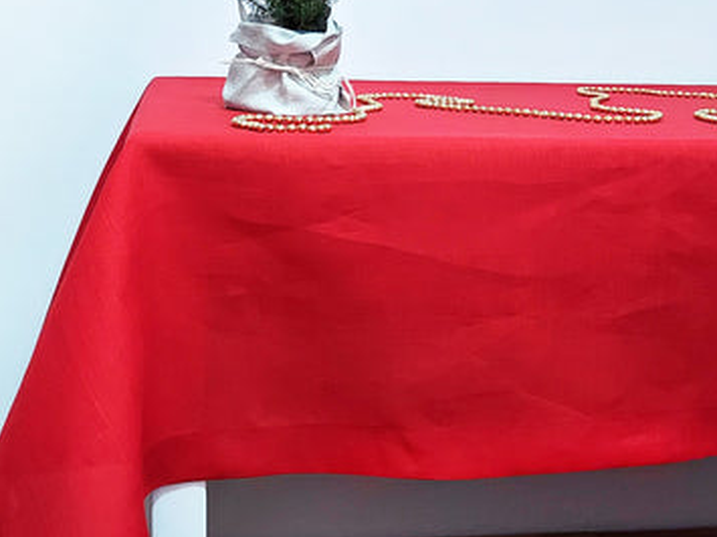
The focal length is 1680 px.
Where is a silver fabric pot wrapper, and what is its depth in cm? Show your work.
Position in the image: (287, 71)
Edges: (231, 61), (350, 85)
Size in pixels = √((350 - 231)² + (85 - 61)²) = 121 px
True size ≈ 11.9 cm
Depth = focal length · true size / size in pixels = 1680 · 11.9 / 121 = 165.2 cm
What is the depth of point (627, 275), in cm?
157.2
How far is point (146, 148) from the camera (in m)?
1.526
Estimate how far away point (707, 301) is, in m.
1.584
